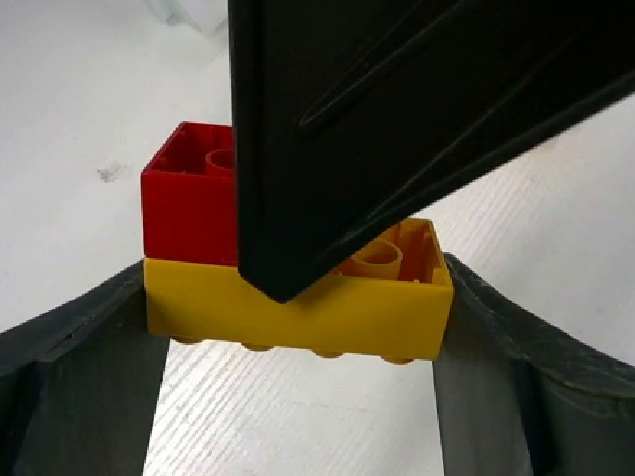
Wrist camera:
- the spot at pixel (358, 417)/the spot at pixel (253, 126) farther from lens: The spot at pixel (358, 417)
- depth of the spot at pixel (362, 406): 31.1 cm
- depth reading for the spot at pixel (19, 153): 38.2 cm
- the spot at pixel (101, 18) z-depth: 41.5 cm
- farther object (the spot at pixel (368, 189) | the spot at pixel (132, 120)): The spot at pixel (132, 120)
